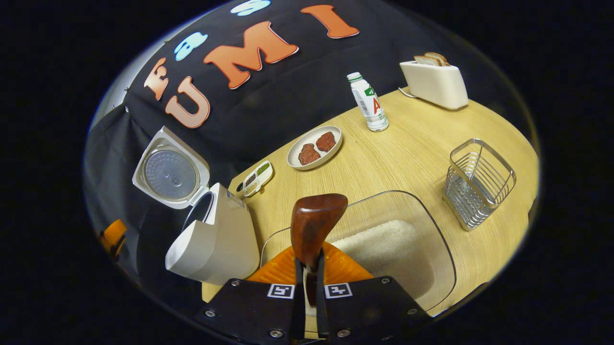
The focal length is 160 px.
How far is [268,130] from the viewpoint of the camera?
70.5 centimetres

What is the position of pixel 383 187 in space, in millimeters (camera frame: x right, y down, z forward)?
(142, 26, 264)

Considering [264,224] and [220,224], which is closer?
[220,224]

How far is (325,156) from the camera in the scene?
16.10 inches

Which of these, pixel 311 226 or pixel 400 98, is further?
pixel 400 98

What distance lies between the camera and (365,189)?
0.947 feet

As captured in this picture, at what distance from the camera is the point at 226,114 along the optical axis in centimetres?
61.6

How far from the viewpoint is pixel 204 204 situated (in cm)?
37.3

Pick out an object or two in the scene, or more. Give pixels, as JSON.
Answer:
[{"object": "wooden spoon", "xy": [314, 227]}, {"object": "rice tray", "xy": [433, 240]}]

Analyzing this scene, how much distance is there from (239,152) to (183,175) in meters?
0.461

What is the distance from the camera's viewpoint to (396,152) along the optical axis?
30.1 cm

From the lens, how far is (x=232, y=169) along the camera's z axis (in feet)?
2.848

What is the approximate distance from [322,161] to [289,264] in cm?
34.7

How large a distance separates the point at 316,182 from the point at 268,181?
0.229 meters

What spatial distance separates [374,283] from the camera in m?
0.060

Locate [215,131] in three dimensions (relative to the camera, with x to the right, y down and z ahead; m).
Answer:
(-0.491, -0.262, 0.673)

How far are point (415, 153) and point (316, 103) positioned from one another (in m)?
0.504
